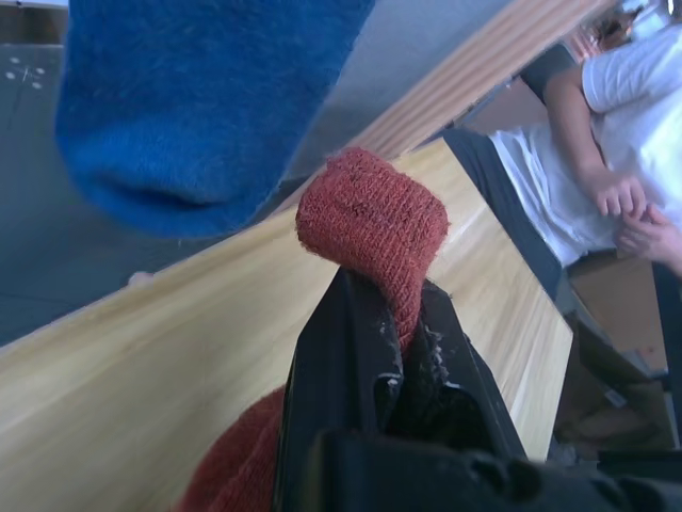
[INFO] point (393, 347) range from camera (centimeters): 6
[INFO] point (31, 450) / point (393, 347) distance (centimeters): 18
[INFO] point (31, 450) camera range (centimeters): 17
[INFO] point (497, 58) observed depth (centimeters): 37
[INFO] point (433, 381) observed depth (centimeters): 6
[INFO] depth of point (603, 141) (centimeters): 81
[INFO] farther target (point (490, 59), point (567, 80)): point (567, 80)
